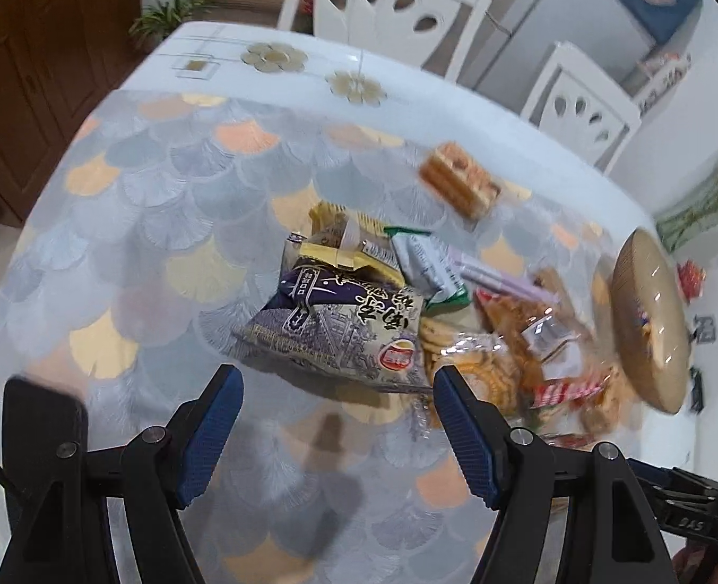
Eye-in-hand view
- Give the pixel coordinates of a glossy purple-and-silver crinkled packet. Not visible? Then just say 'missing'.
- x=339, y=328
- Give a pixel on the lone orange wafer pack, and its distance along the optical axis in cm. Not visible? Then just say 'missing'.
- x=461, y=184, 28.0 centimetres
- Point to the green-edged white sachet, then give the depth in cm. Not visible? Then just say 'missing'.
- x=424, y=269, 22.8 centimetres
